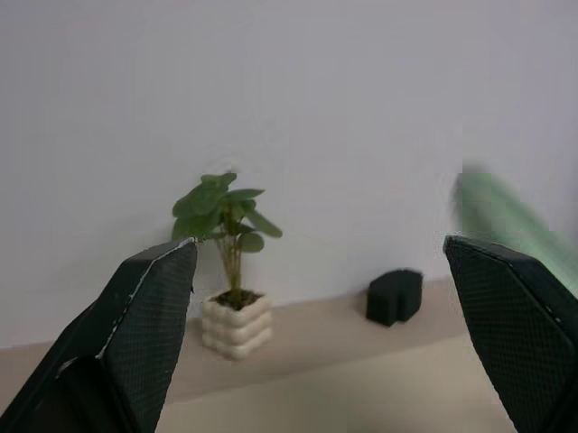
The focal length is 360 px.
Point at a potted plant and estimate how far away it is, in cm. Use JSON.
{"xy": [215, 214], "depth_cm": 50.8}
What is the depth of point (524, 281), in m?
0.069
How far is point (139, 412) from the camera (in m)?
0.065
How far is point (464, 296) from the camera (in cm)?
9.3
